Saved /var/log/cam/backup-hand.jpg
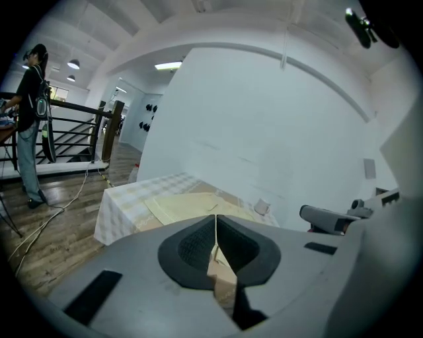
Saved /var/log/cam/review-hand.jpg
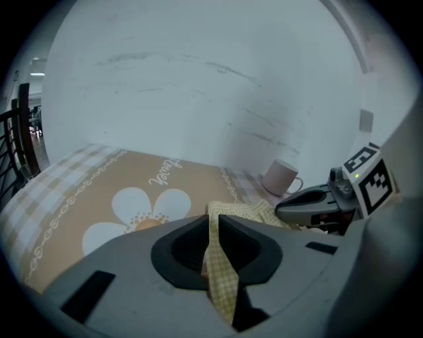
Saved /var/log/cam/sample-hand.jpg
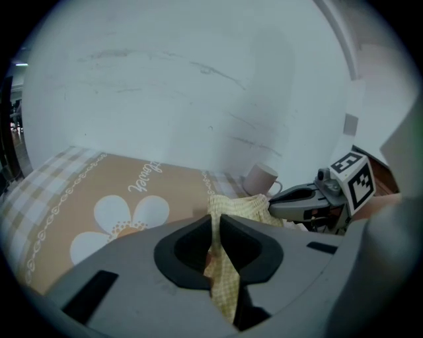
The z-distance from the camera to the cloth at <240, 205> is 0.147 m.
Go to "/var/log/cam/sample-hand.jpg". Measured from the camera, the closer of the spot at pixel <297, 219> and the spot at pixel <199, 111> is the spot at pixel <297, 219>.
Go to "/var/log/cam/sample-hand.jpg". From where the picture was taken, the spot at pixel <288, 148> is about 0.400 m away.
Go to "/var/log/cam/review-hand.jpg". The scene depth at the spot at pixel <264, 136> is 0.305 m.
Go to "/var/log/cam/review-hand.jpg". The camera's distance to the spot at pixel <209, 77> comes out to 0.205 m.
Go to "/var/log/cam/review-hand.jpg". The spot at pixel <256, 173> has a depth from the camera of 0.363 m.
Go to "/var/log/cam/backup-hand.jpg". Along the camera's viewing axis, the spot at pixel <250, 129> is 0.688 m out.
